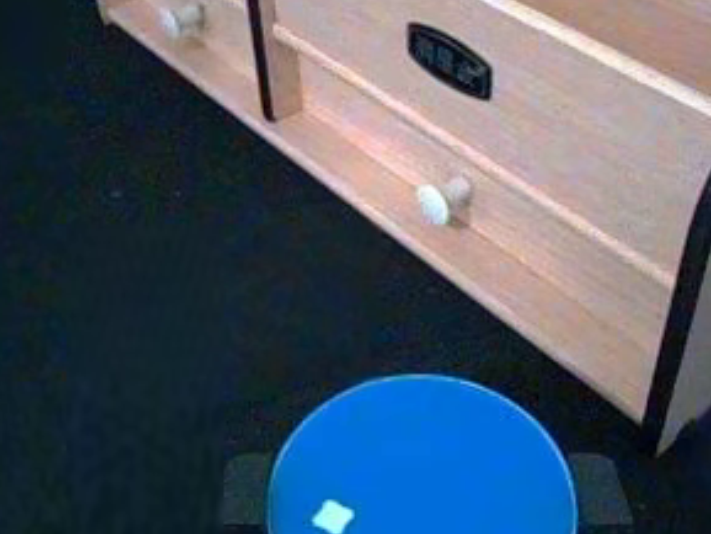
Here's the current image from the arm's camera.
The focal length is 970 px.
- How far is it from the watermelon frost @ (419, 513) over to pixel (424, 338)?
- 0.123 m
- How far away does the watermelon frost @ (419, 513) sit from the point where this was shot?
- Depth: 0.147 m.
- Which has more distance from the camera: pixel (658, 65) or pixel (166, 190)?
- Pixel (166, 190) lies farther out.
- Now find how far pixel (301, 227) is from pixel (635, 296).
- Around 0.108 m.
- Estimate the distance that separates pixel (692, 116) and pixel (554, 390).
- Best guess: 0.091 m.
